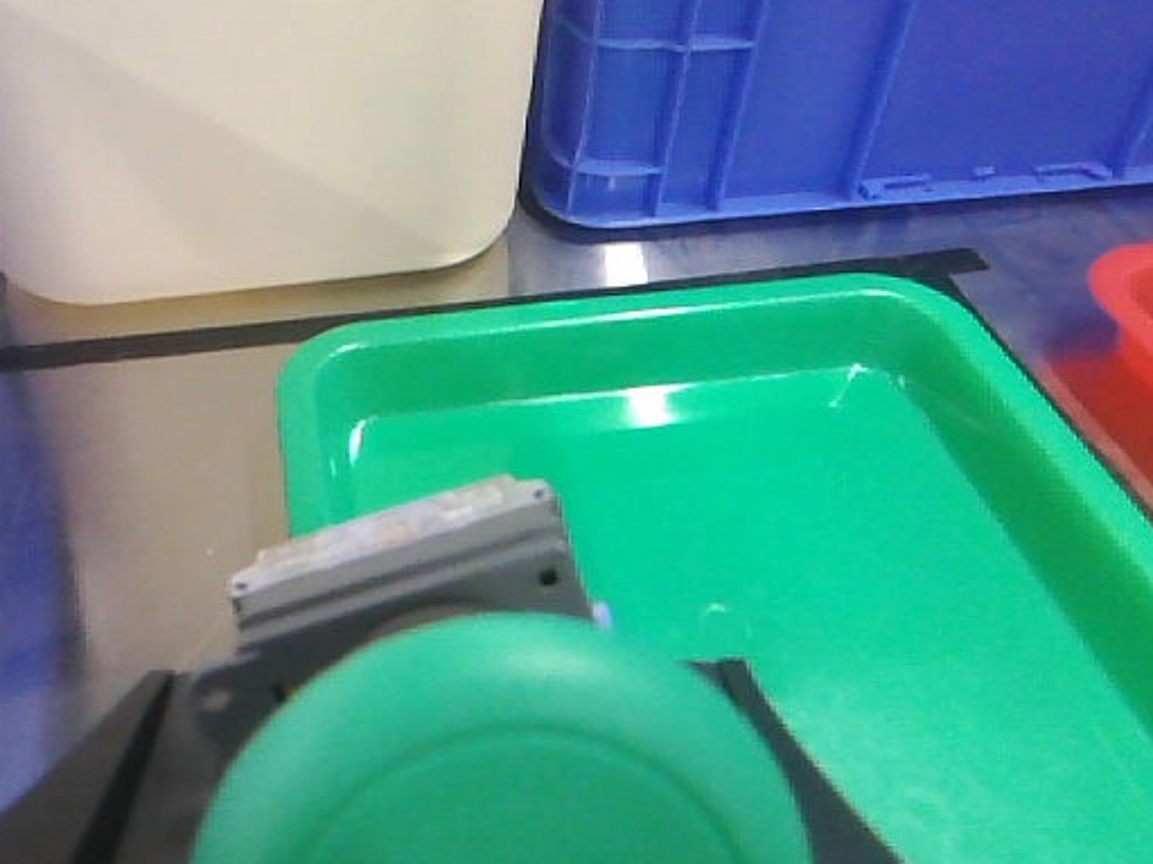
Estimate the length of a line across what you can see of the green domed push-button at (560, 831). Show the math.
Real span ≈ 4.0 cm
Edges: (201, 831), (802, 831)
Apparent span = 802 - 201 = 601 px
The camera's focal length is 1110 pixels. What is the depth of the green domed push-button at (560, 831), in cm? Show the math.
Distance from the camera = focal length · real span / apparent span = 1110 · 4.0 / 601 = 7.4 cm
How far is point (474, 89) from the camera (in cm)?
42.1
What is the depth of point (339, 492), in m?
0.37
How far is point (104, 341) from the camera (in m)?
0.45
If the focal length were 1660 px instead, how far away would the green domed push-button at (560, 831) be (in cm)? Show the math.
Distance from the camera = focal length · real span / apparent span = 1660 · 4.0 / 601 = 11.0 cm
